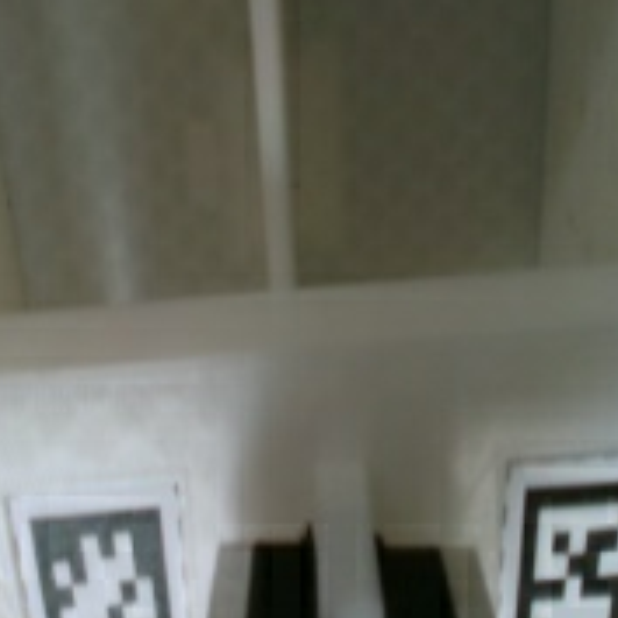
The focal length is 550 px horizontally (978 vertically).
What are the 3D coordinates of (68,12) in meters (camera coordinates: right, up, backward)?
(-0.053, 0.037, -0.121)

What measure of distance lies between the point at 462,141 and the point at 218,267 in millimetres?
61

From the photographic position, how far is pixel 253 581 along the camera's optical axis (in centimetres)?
7.2

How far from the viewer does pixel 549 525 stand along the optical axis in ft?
0.26

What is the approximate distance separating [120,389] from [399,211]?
77 mm

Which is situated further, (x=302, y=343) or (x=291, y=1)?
(x=291, y=1)

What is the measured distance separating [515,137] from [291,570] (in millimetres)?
86

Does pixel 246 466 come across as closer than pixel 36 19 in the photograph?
Yes

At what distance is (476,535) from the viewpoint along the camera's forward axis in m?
0.08

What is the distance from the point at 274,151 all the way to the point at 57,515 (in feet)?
0.22

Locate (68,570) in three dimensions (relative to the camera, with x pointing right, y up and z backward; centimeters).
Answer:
(-3.5, -2.2, -8.1)

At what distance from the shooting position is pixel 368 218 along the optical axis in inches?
5.22

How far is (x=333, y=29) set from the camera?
12.3 cm

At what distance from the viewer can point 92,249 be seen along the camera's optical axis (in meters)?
0.13

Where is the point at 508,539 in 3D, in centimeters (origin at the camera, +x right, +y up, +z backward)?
(2.9, -1.9, -8.0)

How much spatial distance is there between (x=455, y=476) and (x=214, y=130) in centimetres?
7.4

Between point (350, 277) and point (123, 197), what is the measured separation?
0.182 ft

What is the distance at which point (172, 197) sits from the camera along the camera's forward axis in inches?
5.13

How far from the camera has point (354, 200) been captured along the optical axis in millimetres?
132

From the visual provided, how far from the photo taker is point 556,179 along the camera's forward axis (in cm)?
12.6

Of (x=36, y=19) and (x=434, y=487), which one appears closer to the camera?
(x=434, y=487)
